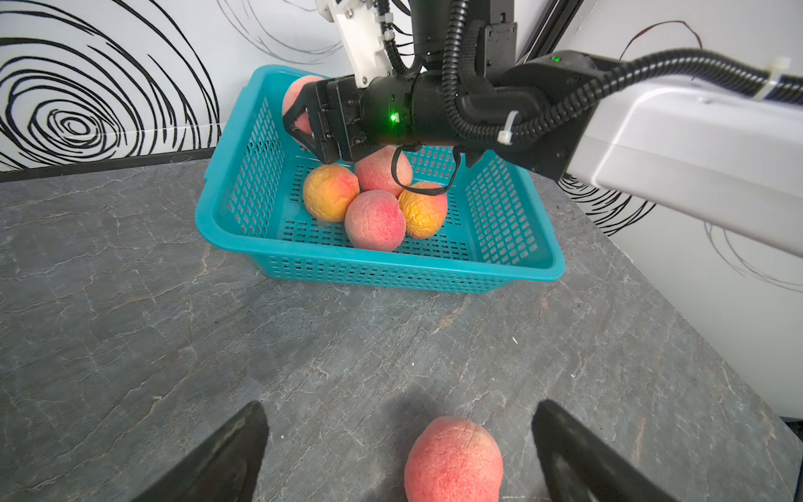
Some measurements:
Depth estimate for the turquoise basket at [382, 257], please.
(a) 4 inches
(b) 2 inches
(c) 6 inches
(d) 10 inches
d
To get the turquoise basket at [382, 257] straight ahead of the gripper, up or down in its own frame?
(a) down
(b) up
a
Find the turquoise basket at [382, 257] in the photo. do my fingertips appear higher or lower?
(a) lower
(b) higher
a
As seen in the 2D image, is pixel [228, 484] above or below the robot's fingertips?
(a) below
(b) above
a
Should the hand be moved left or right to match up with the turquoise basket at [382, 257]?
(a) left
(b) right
a
